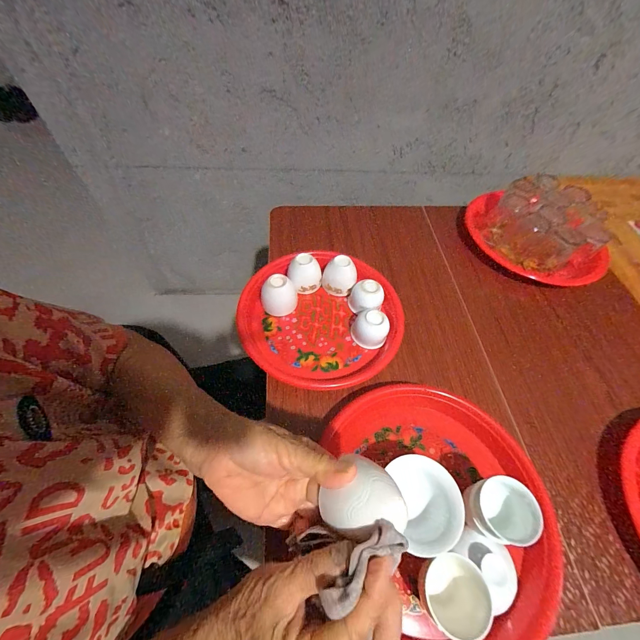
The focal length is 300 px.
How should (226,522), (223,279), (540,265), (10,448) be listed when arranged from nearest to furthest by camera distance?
(10,448), (226,522), (540,265), (223,279)

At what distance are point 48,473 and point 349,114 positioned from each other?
77.9cm

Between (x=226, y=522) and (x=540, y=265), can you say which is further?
(x=540, y=265)

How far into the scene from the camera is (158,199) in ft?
2.732

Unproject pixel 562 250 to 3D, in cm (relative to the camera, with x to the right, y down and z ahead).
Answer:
(41.2, -11.9, 50.7)

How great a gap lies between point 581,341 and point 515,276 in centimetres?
14.5

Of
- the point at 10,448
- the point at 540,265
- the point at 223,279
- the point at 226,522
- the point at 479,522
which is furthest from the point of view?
the point at 223,279

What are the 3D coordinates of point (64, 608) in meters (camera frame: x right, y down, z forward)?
(-0.180, 0.203, 0.210)

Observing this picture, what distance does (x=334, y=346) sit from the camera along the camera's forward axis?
1.441 feet

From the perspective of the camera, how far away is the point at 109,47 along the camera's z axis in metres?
0.550

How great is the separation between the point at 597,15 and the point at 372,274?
2.164 ft

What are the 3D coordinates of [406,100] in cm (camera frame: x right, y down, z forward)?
(18.9, -48.3, 65.6)

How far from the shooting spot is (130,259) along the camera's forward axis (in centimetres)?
101.6

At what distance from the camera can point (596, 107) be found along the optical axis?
2.216 ft

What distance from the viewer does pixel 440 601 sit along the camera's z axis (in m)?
0.282

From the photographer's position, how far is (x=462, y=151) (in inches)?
29.52

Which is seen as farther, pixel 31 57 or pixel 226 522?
pixel 31 57

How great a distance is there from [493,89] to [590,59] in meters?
0.184

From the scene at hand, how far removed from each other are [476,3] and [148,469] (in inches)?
35.98

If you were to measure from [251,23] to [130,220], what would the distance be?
2.033 ft

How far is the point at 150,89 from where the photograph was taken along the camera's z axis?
23.98 inches

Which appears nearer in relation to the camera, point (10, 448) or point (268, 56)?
point (10, 448)

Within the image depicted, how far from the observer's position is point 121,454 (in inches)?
11.27
